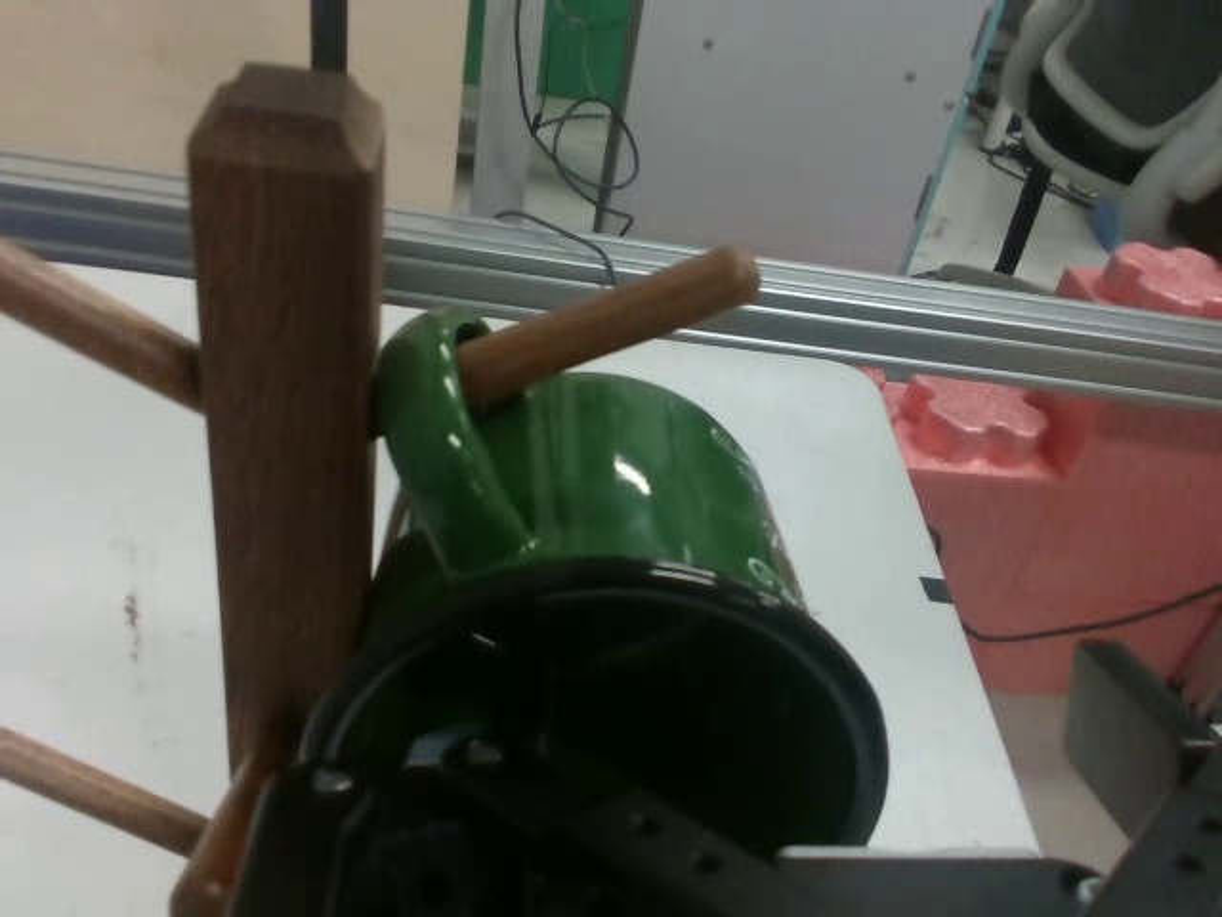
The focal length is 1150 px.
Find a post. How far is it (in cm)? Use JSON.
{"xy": [287, 142], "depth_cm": 14.5}
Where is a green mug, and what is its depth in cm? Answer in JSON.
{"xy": [587, 597], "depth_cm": 16.2}
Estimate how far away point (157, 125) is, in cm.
94.5
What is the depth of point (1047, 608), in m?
1.23
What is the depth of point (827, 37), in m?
1.02
